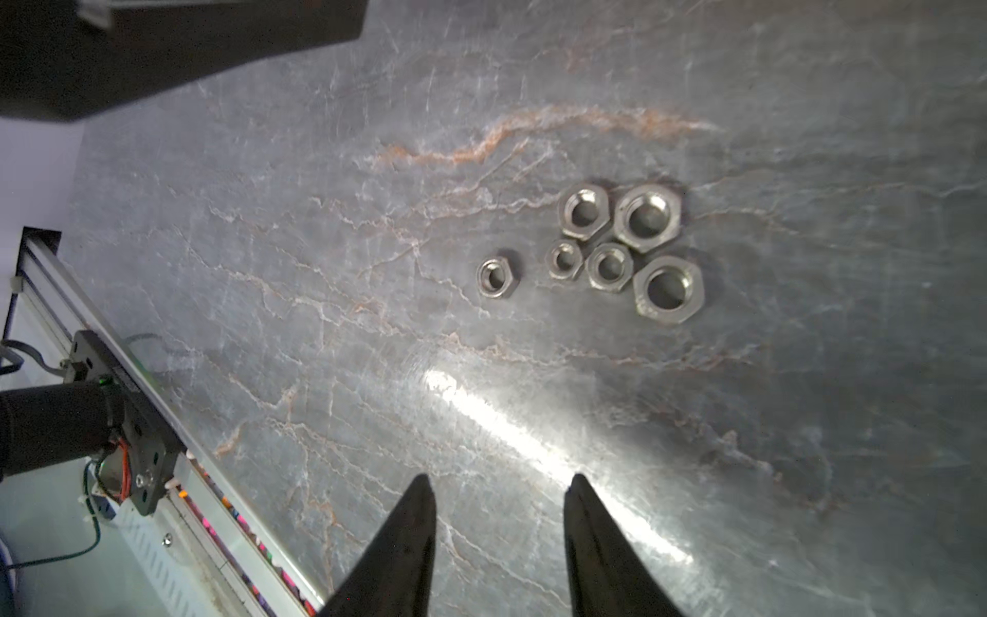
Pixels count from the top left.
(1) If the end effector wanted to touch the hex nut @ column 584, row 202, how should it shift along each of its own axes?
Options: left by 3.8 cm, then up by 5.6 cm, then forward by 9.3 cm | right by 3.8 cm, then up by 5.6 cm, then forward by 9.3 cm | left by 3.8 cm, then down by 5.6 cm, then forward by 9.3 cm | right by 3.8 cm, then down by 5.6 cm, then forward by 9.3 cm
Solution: right by 3.8 cm, then up by 5.6 cm, then forward by 9.3 cm
